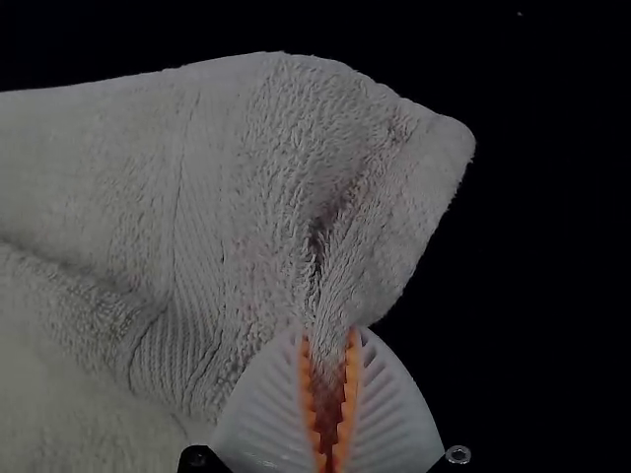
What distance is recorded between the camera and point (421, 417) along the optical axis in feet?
0.32

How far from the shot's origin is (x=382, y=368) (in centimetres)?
10.9

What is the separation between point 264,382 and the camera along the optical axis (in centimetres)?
10.6
